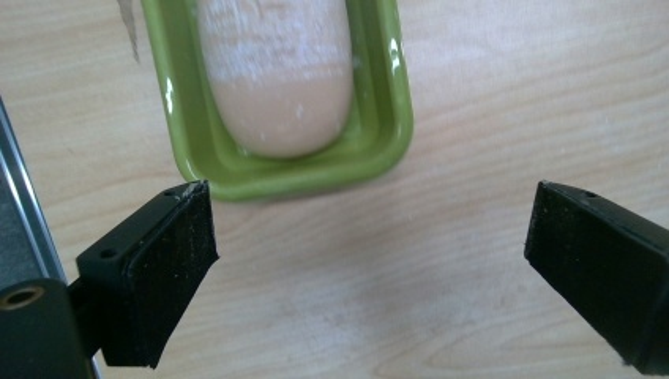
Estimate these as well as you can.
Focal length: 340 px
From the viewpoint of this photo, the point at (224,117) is 13.3cm away.
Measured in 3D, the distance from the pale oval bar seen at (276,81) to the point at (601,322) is 11.6cm.
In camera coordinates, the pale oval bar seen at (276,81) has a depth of 12.6cm.
